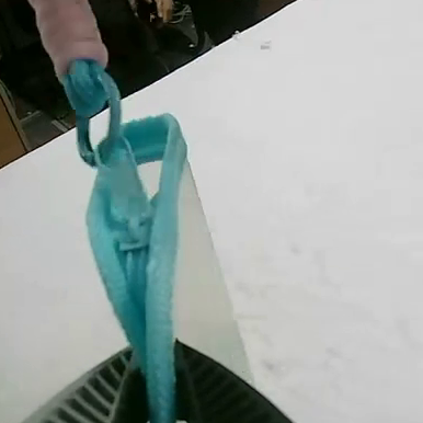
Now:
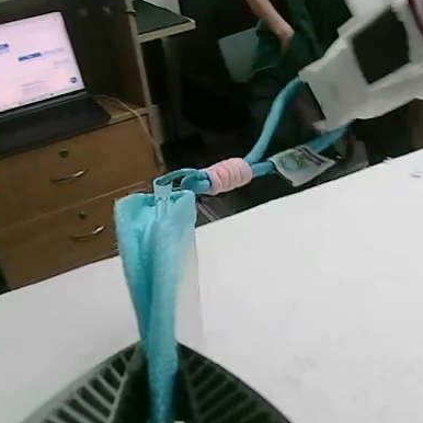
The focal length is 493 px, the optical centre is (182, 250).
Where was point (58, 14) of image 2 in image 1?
out of view
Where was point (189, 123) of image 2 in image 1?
[23, 29]
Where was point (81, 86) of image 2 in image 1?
out of view
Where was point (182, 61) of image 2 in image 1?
out of view
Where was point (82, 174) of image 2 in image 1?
out of view
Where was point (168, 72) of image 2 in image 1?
out of view
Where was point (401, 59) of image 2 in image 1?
out of view
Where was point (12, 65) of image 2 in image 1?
out of view
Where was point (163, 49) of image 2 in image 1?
out of view
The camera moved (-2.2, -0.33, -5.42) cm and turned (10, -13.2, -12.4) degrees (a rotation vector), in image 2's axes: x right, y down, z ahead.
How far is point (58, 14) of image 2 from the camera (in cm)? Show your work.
Same point in image 1: out of view, so can't triangulate
Depth by eye ≈ 129.5 cm
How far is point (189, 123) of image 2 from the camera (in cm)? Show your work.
Same point in image 1: (23, 29)
Lens distortion: small
Without the rotation = (23, 29) rotated by (-10, 13.2, 12.4) degrees = (184, 117)
Disparity in y = 117 - 123 = -6 px, too small to triangulate
Depth by eye ≈ 223.7 cm
